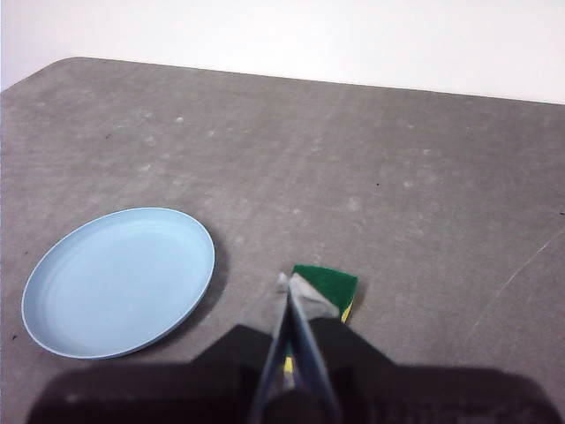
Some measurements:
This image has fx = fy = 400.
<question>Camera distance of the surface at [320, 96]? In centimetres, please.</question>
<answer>Somewhere near 75.0 centimetres.</answer>
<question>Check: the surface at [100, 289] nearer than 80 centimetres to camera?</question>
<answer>yes</answer>
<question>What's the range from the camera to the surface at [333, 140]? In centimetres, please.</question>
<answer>The camera is 64.0 centimetres from the surface at [333, 140].</answer>
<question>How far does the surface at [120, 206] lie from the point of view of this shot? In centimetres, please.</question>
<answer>Maybe 55.0 centimetres.</answer>
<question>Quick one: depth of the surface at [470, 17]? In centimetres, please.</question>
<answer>It's 64.7 centimetres away.</answer>
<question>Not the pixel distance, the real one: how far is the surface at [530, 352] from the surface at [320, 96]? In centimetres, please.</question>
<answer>I'd say 54.1 centimetres.</answer>
